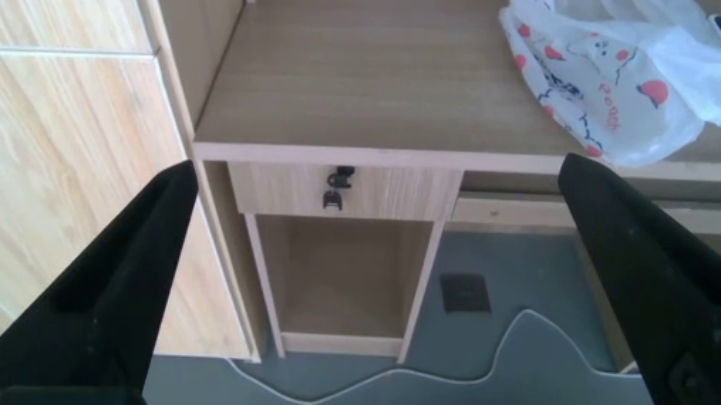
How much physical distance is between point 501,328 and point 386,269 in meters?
0.32

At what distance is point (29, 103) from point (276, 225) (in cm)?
47.0

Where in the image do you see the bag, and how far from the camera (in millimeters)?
[626,50], 492 millimeters

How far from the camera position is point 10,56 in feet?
1.43

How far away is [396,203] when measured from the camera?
627 mm

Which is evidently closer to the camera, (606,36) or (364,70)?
(606,36)

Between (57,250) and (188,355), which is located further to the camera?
(188,355)

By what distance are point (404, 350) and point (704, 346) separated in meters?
0.98

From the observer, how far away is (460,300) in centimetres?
118.1

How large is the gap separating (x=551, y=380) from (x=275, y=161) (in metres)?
0.88

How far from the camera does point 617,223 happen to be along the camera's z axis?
105 millimetres

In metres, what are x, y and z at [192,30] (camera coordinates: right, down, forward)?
(-0.189, -0.194, 0.512)

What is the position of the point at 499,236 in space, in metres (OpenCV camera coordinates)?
(0.378, 0.094, 1.296)

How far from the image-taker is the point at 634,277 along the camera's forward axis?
0.321ft

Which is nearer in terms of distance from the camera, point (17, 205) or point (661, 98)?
point (661, 98)

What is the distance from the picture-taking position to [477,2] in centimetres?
75.9

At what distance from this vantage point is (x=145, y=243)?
94 mm

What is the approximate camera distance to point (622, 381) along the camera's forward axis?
1097 millimetres
